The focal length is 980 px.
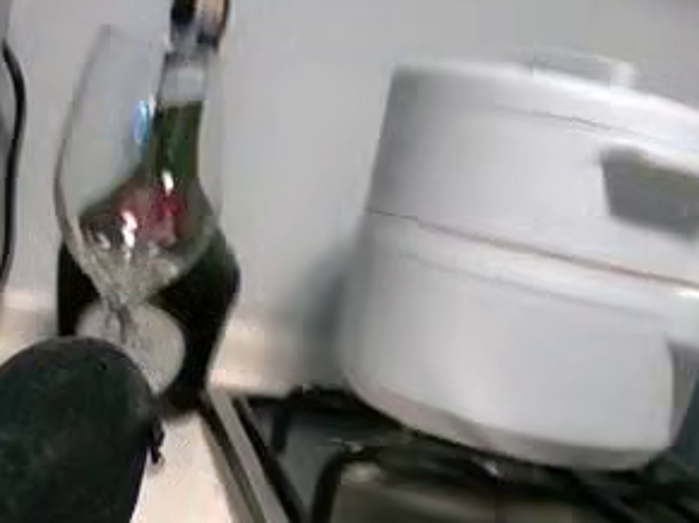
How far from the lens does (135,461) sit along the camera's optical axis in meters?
0.09

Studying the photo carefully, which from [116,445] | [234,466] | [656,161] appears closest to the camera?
[116,445]

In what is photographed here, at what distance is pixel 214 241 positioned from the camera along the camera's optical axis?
52.9 cm

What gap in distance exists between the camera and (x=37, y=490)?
2.72 inches

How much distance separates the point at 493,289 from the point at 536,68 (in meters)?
0.14

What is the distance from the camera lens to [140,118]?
46.7 cm

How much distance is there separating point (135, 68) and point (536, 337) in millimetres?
223

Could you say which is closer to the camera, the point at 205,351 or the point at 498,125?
the point at 498,125

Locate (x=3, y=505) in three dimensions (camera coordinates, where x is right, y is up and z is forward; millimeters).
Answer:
(-24, -17, 65)

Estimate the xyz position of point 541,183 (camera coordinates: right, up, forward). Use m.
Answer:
(0.085, 0.034, 0.427)

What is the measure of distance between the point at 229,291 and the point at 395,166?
0.13 metres

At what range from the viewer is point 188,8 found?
1.732 ft

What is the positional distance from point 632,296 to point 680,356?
0.04m

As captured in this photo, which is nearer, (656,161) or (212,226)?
(656,161)

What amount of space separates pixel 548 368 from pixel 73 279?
257 mm

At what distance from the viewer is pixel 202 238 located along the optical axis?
0.48 meters

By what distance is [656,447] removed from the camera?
0.46 m

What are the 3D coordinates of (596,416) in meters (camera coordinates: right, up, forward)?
(0.113, -0.071, 0.435)

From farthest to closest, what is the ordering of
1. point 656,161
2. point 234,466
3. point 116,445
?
1. point 234,466
2. point 656,161
3. point 116,445

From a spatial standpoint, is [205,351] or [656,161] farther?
[205,351]

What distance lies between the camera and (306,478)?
1.535 ft

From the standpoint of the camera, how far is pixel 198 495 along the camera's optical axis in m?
0.45

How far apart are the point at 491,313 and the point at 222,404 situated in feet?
0.67
